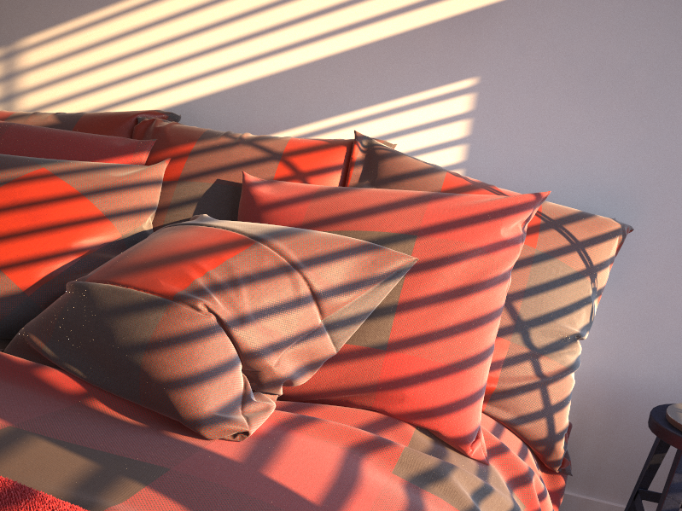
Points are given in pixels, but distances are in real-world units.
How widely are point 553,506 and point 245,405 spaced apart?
2.70 ft

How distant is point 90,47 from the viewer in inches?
98.2

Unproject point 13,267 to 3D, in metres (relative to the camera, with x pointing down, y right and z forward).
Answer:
(0.03, -0.72, 1.64)

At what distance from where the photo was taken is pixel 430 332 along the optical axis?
149cm

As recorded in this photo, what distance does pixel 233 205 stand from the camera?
1953 millimetres

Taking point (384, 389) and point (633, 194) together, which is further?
point (633, 194)

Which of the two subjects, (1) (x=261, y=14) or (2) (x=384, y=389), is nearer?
(2) (x=384, y=389)

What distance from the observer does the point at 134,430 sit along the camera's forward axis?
47.7 inches

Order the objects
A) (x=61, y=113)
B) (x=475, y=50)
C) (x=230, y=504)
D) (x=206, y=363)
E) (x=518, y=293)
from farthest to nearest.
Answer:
(x=61, y=113) > (x=475, y=50) > (x=518, y=293) > (x=206, y=363) > (x=230, y=504)

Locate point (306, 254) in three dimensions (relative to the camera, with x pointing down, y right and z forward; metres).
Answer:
(0.00, -0.07, 1.46)

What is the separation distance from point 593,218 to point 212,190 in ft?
3.22

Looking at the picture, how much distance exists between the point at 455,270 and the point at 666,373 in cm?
91

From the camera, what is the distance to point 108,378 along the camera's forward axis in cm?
131

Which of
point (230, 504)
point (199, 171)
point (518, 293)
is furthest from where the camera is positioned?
point (199, 171)

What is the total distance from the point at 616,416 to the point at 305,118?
126 cm

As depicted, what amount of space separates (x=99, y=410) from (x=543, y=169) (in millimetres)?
1394

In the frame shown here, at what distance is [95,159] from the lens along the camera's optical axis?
80.0 inches

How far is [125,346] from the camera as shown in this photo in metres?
1.29

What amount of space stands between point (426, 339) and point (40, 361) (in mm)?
758

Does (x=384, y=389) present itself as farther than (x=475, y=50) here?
No

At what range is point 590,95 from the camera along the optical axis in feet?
6.83

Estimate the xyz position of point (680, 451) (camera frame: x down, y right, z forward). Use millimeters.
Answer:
(423, 732, 1625)

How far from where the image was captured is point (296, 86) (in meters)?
2.31
